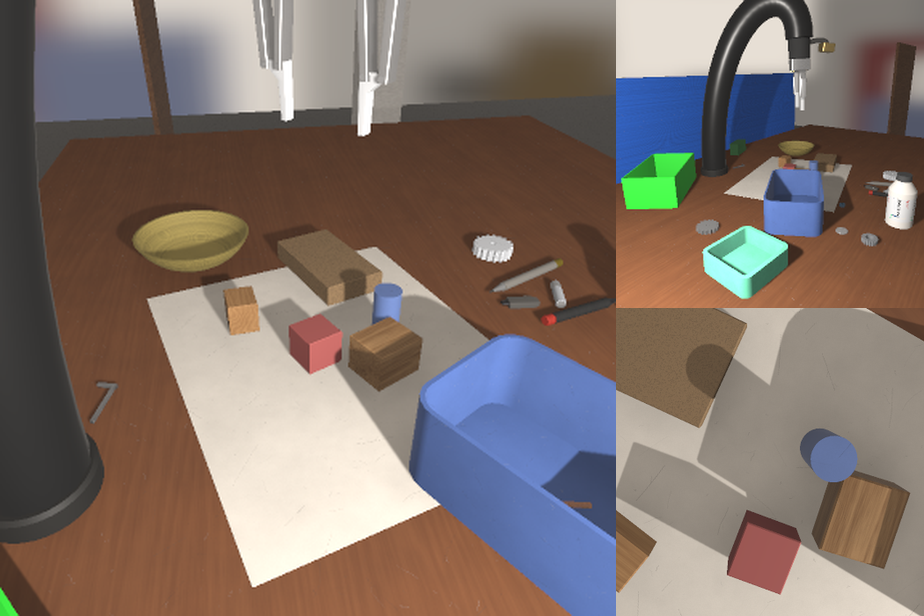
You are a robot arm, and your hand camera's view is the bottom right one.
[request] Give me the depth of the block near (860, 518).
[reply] ~34.2 cm
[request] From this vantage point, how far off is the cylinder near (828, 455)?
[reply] ~31.7 cm
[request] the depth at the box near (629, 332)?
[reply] ~33.5 cm
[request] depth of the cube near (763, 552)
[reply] ~34.6 cm
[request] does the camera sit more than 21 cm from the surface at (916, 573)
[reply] yes
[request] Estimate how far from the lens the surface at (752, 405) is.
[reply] ~37.0 cm
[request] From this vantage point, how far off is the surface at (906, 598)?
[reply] ~39.3 cm
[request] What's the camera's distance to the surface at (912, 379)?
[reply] ~37.3 cm
